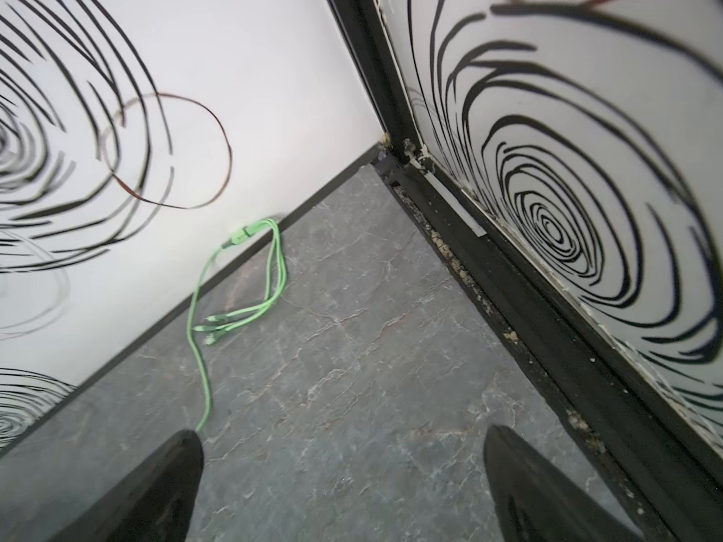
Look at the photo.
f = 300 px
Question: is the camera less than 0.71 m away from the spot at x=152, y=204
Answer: Yes

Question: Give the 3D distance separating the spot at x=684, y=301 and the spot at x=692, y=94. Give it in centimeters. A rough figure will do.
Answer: 9 cm

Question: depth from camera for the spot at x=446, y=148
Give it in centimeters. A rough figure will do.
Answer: 31 cm

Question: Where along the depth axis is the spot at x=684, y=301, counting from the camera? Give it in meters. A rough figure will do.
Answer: 0.15 m

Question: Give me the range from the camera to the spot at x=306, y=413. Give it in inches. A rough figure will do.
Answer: 10 in

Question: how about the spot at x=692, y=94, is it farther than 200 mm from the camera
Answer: No

